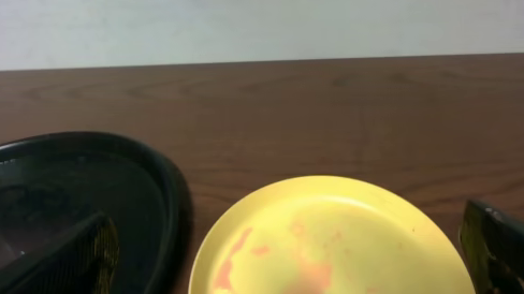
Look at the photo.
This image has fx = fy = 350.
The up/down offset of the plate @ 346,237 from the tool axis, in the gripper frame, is 14 cm down.
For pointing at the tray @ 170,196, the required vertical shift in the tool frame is down.
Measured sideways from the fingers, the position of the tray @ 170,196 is 10 cm to the left.
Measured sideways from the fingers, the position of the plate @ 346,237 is 5 cm to the right.
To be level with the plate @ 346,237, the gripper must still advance 14 cm.
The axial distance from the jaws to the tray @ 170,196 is 19 cm.
